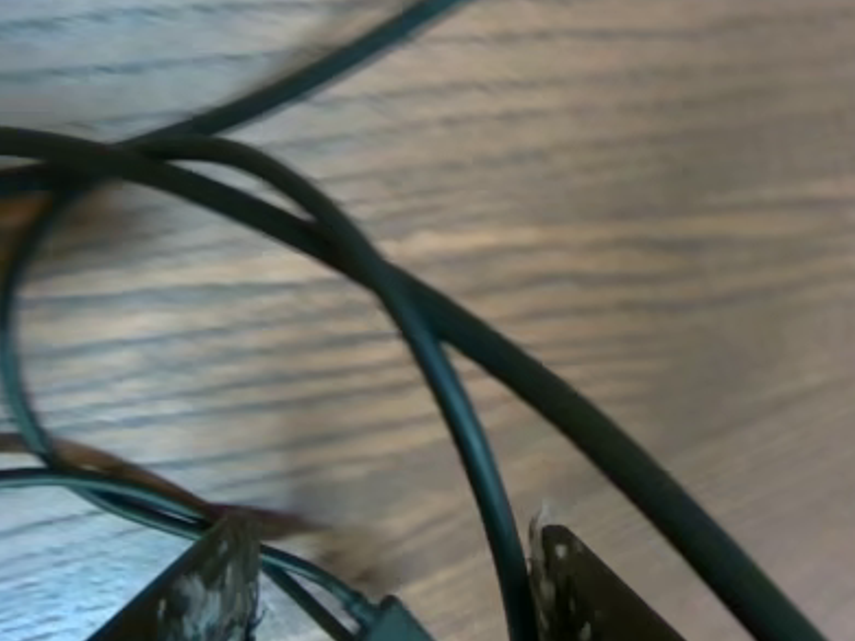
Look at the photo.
> The plug: lateral and vertical shift needed to align the TCP? (in mm) Answer in a sentence.
The alignment correction needed for the plug in the gripper's own frame is 2 millimetres to the left and 76 millimetres down.
> Determine the axial distance between the fingertips and the plug. (in mm) Answer in a sentence.
Only counting the approach direction, the plug is forward of the fingertip plane by 49 millimetres.
